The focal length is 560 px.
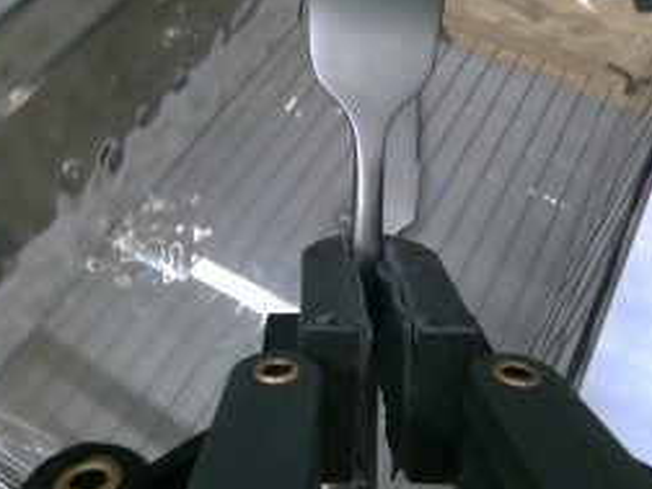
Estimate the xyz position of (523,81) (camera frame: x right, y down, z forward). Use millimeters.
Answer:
(87, -72, 250)

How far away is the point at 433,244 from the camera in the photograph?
209 millimetres

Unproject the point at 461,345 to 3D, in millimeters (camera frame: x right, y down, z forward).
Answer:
(18, 13, 75)

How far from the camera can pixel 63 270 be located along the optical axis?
0.651 feet

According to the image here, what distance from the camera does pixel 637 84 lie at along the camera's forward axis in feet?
0.779

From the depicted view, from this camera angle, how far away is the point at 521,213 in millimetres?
216

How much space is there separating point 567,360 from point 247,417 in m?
0.082

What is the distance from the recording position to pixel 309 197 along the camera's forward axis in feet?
0.718

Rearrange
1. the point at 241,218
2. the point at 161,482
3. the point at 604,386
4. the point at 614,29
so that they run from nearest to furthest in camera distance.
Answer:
the point at 161,482 → the point at 604,386 → the point at 241,218 → the point at 614,29

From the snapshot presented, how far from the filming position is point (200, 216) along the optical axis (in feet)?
0.706

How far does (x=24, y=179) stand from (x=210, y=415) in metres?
0.092

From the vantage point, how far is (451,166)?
0.227 meters

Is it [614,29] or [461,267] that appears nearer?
[461,267]

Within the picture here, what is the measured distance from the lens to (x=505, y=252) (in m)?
0.207

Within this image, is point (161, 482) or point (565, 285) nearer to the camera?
point (161, 482)

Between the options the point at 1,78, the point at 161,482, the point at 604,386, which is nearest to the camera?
the point at 161,482

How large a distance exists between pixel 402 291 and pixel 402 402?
1.7 cm

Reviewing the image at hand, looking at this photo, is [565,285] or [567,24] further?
[567,24]

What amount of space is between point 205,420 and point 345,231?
8.3cm

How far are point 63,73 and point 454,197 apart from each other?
0.142 m

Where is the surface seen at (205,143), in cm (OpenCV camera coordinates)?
(-5.0, -4.2, 23.2)

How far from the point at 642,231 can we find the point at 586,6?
9.6 cm

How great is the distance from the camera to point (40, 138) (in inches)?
6.30
